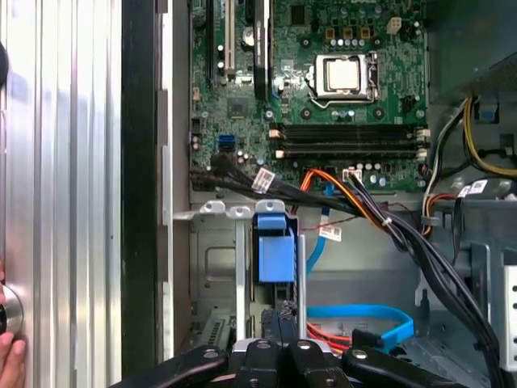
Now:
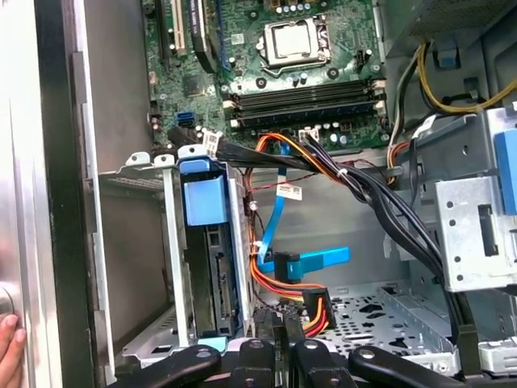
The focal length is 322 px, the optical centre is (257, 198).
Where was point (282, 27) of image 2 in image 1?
[334, 59]
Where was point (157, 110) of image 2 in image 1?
[199, 129]
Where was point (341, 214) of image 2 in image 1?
[368, 251]
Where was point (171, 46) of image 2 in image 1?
[219, 64]
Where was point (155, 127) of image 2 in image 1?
[195, 146]
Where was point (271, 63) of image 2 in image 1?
[318, 95]
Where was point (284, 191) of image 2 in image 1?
[326, 232]
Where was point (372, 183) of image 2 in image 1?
[418, 238]
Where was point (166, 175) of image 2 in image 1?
[239, 225]
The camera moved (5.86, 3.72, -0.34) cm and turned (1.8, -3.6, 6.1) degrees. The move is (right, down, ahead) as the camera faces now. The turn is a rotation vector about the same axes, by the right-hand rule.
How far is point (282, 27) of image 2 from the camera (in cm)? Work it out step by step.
Same point in image 1: (334, 59)
Lens distortion: small
Corrected for the turn = (334, 59) rotated by (-1.8, 3.6, -6.1) degrees = (340, 60)
Parallax in x = 340 − 282 = 58 px
Pixels from centre = 340 − 257 = 83 px
Depth = (focal length × move right − pixels from centre × move ahead) / parallax = (322 × 5.86 − 83 × (-0.34)) / 58 = (1886.92 − (-28.22)) / 58 = 1915.14 / 58 = 33.0 cm
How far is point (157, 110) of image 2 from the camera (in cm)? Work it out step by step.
Same point in image 1: (199, 129)
Lens distortion: small
Corrected for the turn = (199, 129) rotated by (-1.8, 3.6, -6.1) degrees = (214, 145)
Parallax in x = 214 − 157 = 57 px
Pixels from centre = 214 − 257 = -43 px
Depth = (focal length × move right − pixels from centre × move ahead) / parallax = (322 × 5.86 − (-43) × (-0.34)) / 57 = (1886.92 − 14.62) / 57 = 1872.3 / 57 = 32.8 cm
